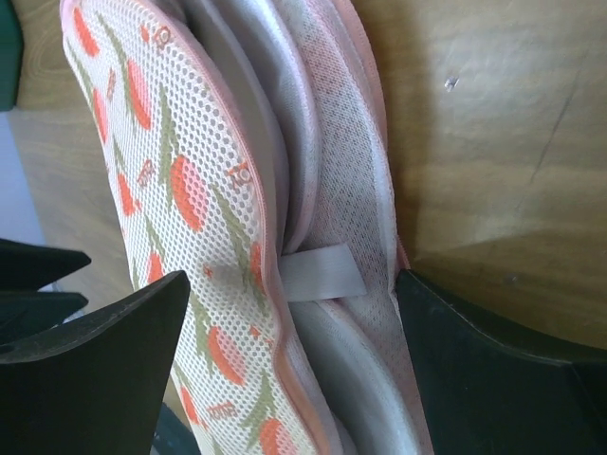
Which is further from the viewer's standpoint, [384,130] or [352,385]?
[352,385]

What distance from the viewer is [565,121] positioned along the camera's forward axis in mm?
101

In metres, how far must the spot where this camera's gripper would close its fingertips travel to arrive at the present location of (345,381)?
0.050

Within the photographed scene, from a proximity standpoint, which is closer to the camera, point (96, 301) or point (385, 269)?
point (385, 269)

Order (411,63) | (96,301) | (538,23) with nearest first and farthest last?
(538,23), (411,63), (96,301)

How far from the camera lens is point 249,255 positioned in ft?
0.420

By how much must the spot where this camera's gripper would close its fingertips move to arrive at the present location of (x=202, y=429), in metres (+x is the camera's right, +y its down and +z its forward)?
(-0.048, 0.084, 0.042)

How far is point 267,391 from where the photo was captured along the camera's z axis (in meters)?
0.147

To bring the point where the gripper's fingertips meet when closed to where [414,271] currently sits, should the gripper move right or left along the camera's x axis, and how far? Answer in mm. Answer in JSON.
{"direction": "right", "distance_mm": 46}

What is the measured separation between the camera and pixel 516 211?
0.381 feet

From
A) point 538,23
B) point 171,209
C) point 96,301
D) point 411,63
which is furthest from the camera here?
point 96,301

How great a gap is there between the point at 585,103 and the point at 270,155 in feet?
0.302

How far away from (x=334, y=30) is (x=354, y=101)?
2.4cm

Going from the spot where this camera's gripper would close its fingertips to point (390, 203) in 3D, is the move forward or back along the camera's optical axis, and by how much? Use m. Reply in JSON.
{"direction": "back", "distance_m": 0.020}

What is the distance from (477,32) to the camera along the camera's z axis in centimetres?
11.0

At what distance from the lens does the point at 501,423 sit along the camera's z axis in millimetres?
70

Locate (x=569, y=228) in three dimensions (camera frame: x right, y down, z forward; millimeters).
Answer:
(77, 0, 107)

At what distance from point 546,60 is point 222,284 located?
124 mm

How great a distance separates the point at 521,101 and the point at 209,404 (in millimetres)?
175

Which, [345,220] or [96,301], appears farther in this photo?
[96,301]

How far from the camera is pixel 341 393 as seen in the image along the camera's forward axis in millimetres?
160

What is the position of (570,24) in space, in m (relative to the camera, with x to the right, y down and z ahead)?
(0.068, -0.053, 0.095)

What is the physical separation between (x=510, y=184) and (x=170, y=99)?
0.388 ft

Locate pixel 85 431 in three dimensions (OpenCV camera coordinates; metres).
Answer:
(-0.048, 0.044, 0.080)

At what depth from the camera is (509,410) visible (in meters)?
0.067

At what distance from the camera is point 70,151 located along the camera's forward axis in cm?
42.3

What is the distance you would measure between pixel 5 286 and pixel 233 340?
0.264 metres
